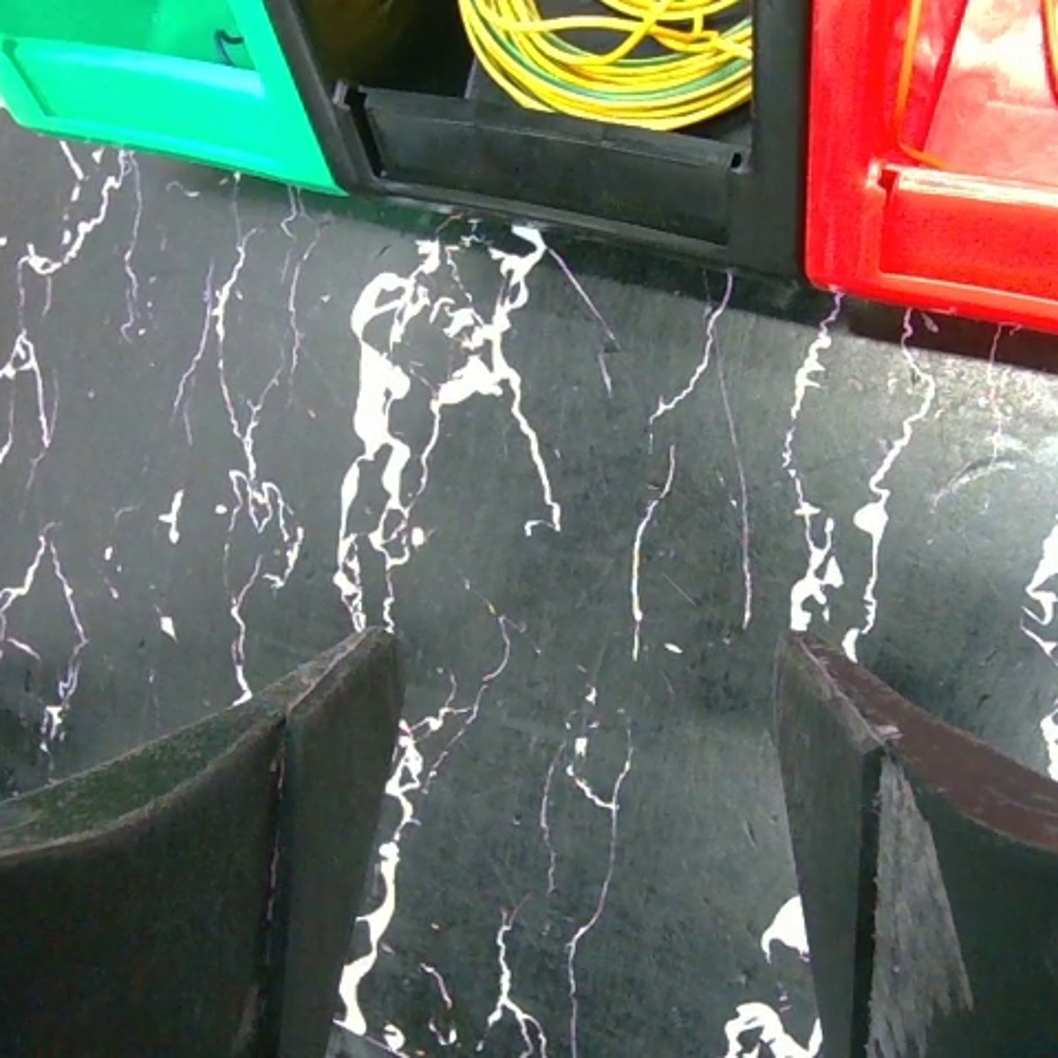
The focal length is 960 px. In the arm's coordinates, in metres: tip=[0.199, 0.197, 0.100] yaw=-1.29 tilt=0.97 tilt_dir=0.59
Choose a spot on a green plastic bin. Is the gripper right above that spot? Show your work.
Green plastic bin: pixel (153, 76)
Going straight down, the gripper lands at: (744, 620)
Offset right in the image ≈ -0.136 m
Offset up in the image ≈ 0.137 m
Image right, in the arm's axes = (cos(yaw), sin(yaw)) = (cos(-1.29), sin(-1.29)) = (0.277, -0.961)
Image up, in the arm's axes = (-sin(yaw), cos(yaw)) = (0.961, 0.277)
Move = offset right · image right + offset up · image up = -0.136 · (0.277, -0.961) + 0.137 · (0.961, 0.277) = (0.094, 0.169) m
Target = tip + move = (0.199, 0.197) + (0.094, 0.169) = (0.293, 0.366) m
Length of the move = √(0.094² + 0.169²) = 0.193 m
Lined up (within 0.02 m)? 0.193 ≥ 0.02, so no
